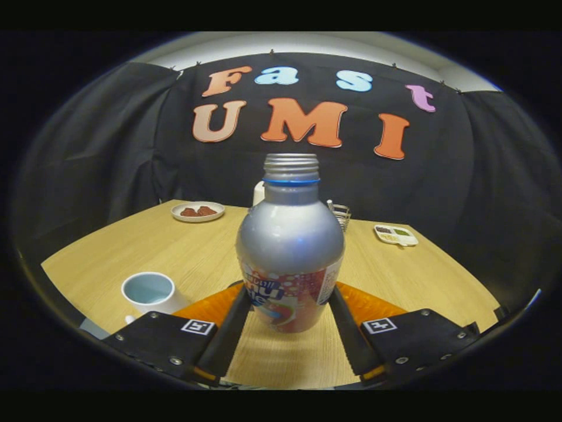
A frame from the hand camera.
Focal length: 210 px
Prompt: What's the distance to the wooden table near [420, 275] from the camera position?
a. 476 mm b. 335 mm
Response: b

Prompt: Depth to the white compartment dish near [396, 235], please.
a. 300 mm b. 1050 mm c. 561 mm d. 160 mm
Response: c

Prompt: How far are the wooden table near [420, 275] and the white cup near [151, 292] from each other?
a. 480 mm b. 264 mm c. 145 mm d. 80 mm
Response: a

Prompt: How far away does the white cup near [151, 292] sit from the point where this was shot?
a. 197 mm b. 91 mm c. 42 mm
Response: a

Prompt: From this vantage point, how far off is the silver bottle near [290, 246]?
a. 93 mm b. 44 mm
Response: a

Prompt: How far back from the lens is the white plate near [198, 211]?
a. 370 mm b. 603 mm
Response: b

